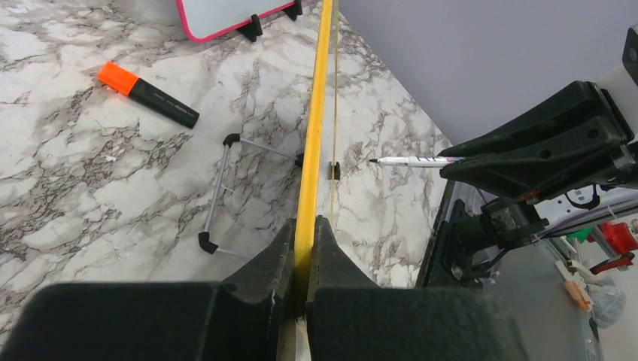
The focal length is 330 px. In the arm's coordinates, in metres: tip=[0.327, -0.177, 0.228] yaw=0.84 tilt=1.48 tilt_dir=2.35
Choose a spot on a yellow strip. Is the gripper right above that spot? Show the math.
Yellow strip: pixel (306, 212)
Going straight down, the gripper lands at: (181, 313)
Gap right in the image ≈ -0.016 m (measured in the arm's xy plane; from this camera angle, the point appears right of the landing spot)
Gap up in the image ≈ -0.010 m (measured in the arm's xy plane; from this camera angle, the point appears above the landing spot)
Image right, in the arm's axes = (cos(yaw), sin(yaw)) = (cos(0.84), sin(0.84)) = (0.667, 0.745)
Image up, in the arm's axes = (-sin(yaw), cos(yaw)) = (-0.745, 0.667)
Move = gap right · image right + gap up · image up = -0.016 · (0.667, 0.745) + (-0.010) · (-0.745, 0.667) = (-0.003, -0.019) m
New position = tip + move = (0.327, -0.177) + (-0.003, -0.019) = (0.324, -0.196) m
Length of the move = √((-0.003)² + (-0.019)²) = 0.019 m
Lined up (within 0.02 m)? 0.019 < 0.02, so yes
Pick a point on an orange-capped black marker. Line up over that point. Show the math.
Orange-capped black marker: pixel (123, 80)
Going straight down, the gripper lands at: (181, 313)
Gap right in the image ≈ -0.117 m
Gap up in the image ≈ 0.215 m
Image right, in the arm's axes = (cos(yaw), sin(yaw)) = (cos(0.84), sin(0.84)) = (0.667, 0.745)
Image up, in the arm's axes = (-sin(yaw), cos(yaw)) = (-0.745, 0.667)
Move = gap right · image right + gap up · image up = -0.117 · (0.667, 0.745) + 0.215 · (-0.745, 0.667) = (-0.238, 0.056) m
New position = tip + move = (0.327, -0.177) + (-0.238, 0.056) = (0.089, -0.121) m
Length of the move = √((-0.238)² + 0.056²) = 0.244 m
Lined up to begin with (within 0.02 m)? 0.244 ≥ 0.02, so no
